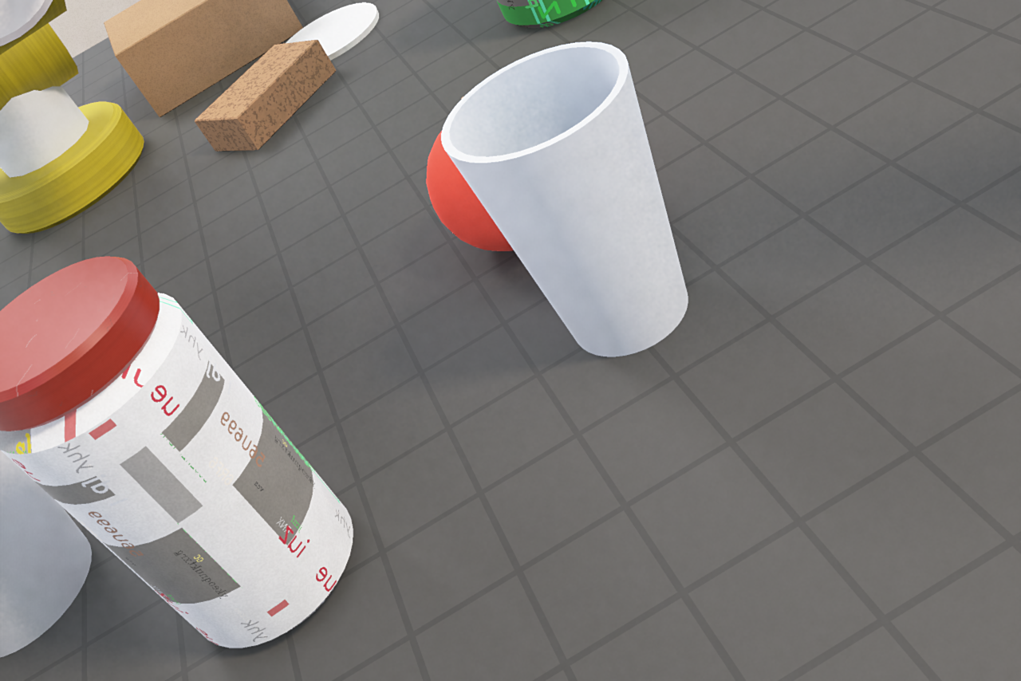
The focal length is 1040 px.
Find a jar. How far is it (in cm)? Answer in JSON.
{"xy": [166, 454], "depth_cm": 30.6}
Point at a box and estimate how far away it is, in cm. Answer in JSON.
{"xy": [266, 96], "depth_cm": 68.5}
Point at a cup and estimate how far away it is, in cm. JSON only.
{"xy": [575, 191], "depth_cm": 33.8}
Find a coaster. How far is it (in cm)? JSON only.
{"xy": [340, 28], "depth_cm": 77.9}
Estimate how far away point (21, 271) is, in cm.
70.1
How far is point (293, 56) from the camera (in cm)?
70.8
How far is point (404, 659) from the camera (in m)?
0.334
